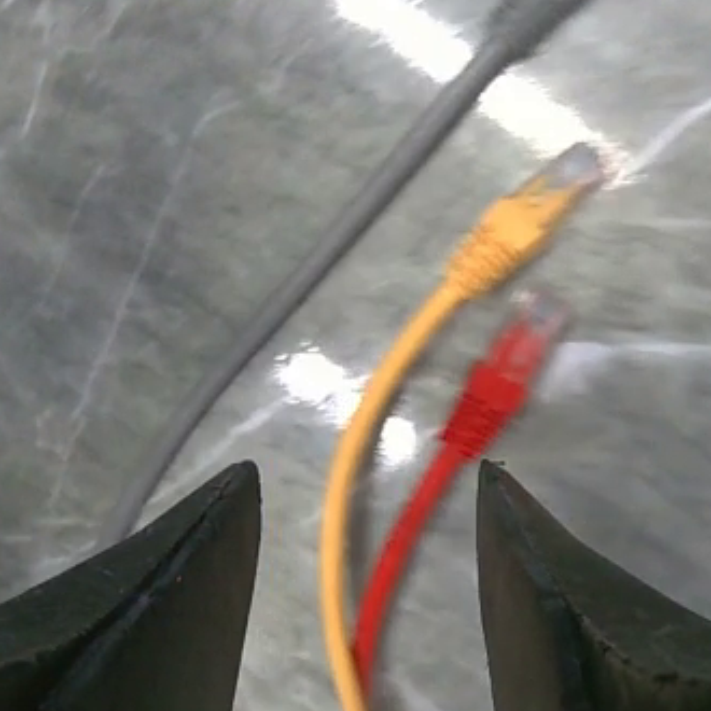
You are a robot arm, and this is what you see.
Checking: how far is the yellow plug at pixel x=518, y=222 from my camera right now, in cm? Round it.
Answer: ~19 centimetres.
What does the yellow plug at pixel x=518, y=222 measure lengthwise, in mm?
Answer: ~45 millimetres.
